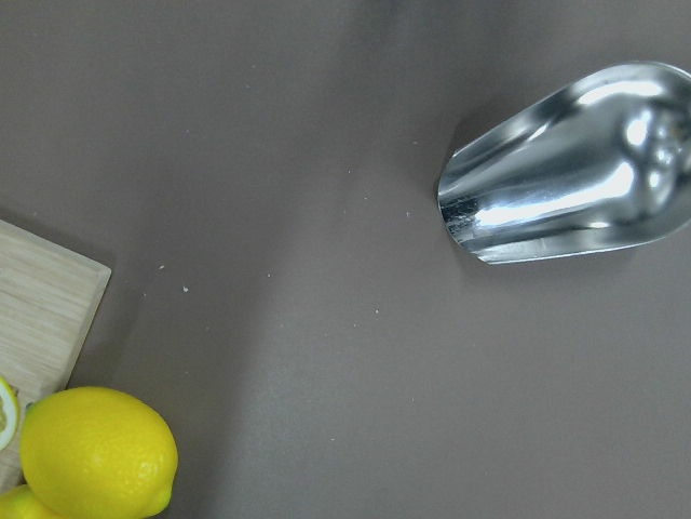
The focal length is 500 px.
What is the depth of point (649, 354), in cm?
31.8
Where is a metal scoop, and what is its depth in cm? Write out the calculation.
Position in the image: (572, 162)
Edges: (556, 91), (579, 256)
Size in the image = sqrt((579 - 556)**2 + (256 - 91)**2) = 167 px
True size ~ 9.2 cm
Distance from the camera = focal length * true size / size in the image = 500 * 9.2 / 167 = 27.5 cm
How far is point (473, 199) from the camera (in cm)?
29.2
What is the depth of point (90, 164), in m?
0.299
